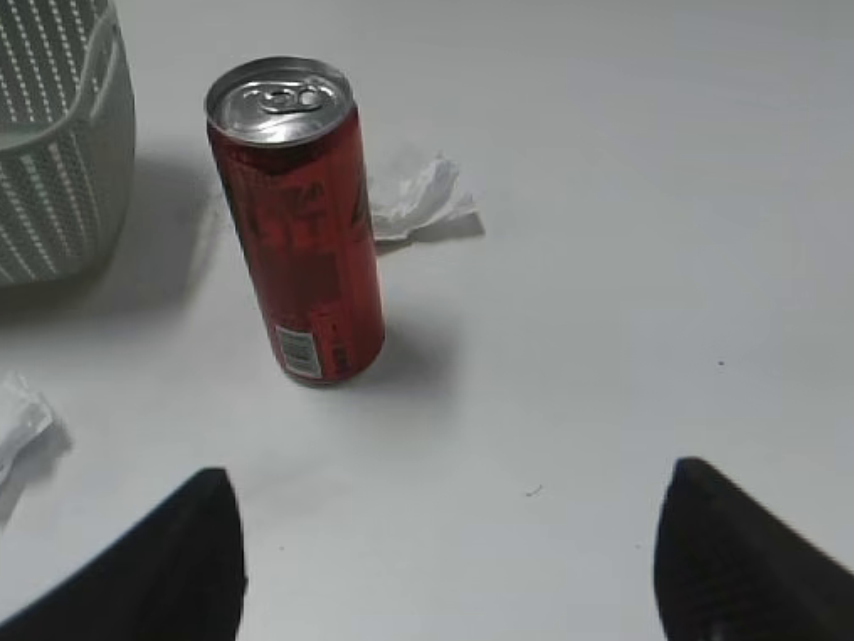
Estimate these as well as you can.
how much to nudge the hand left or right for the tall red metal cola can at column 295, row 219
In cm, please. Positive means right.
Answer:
-5.7
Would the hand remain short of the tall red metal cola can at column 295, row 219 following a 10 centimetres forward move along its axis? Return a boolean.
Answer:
True
